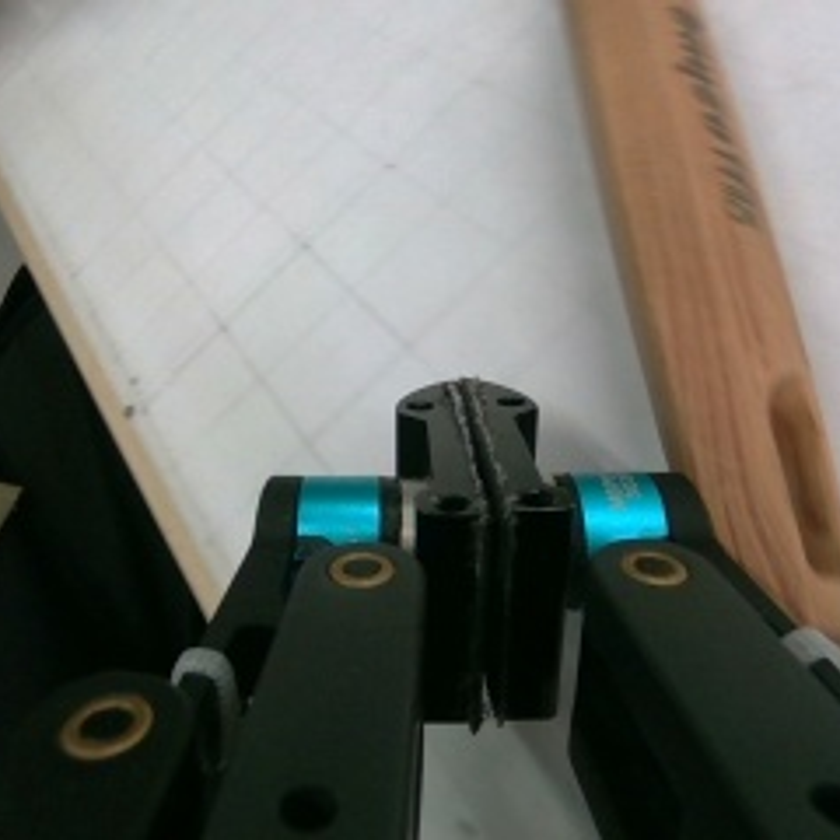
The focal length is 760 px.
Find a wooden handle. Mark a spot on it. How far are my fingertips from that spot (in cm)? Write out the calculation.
Where the fingertips would meet: pixel (441, 475), depth ≈ 11.2 cm
Wooden handle: pixel (694, 236), depth ≈ 10.2 cm
Ahead = object depth − fingertip depth = 10.2 − 11.2 = -1.0 cm
Right of the fingertips ≈ 3.3 cm
Down from the fingertips ≈ -3.3 cm
Straight-line distance = √(ahead² + right² + down²) = √((-1.0)² + 3.3² + (-3.3)²) = 4.8 cm
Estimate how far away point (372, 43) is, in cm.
17.7
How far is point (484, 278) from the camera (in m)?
0.129
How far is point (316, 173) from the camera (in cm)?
16.5
